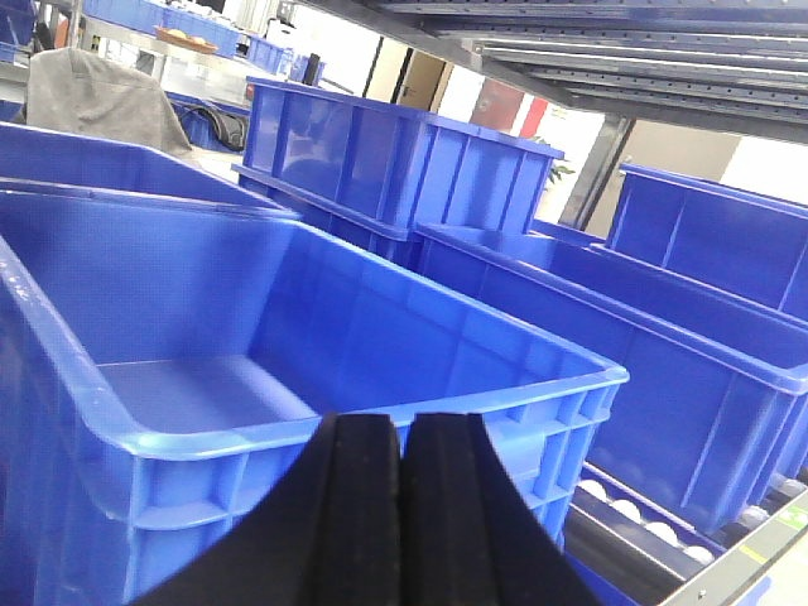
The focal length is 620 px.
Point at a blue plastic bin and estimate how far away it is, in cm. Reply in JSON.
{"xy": [399, 164], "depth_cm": 82.2}
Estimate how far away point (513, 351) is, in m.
0.45
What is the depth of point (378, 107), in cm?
83.6
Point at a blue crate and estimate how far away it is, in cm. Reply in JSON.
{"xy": [708, 428], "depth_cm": 56.7}
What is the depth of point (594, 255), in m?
0.99
